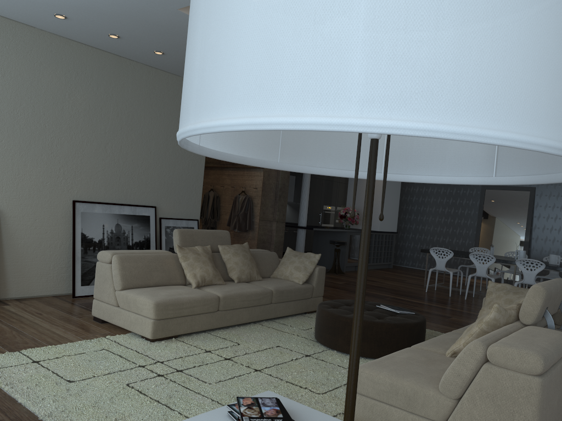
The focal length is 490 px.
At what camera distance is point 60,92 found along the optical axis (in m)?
5.59

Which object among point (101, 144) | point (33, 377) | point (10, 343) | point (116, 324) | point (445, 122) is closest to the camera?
point (445, 122)

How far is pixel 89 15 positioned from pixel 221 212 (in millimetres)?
5391

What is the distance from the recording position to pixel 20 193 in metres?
5.34

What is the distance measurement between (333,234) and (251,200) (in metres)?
2.51

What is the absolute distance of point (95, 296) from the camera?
4737 mm

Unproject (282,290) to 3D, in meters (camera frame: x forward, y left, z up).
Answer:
(5.46, -0.02, -0.90)

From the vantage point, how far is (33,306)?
202 inches

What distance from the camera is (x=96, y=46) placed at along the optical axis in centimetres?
584

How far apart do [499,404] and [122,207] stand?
510 cm

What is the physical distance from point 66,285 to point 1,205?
121cm

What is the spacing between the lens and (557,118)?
57cm

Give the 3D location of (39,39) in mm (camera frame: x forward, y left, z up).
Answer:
(5377, 2665, 1895)

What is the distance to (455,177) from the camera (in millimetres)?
1126

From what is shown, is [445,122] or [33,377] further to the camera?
[33,377]

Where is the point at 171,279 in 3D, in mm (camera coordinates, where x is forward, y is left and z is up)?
(4904, 1103, -694)

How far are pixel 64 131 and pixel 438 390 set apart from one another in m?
4.93

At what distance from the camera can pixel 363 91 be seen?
54 cm

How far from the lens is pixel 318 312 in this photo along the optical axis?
469cm

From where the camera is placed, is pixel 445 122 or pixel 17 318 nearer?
pixel 445 122

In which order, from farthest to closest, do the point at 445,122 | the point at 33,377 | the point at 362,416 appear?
the point at 33,377, the point at 362,416, the point at 445,122

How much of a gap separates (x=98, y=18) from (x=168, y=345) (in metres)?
3.28

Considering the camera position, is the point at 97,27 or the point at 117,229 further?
the point at 117,229
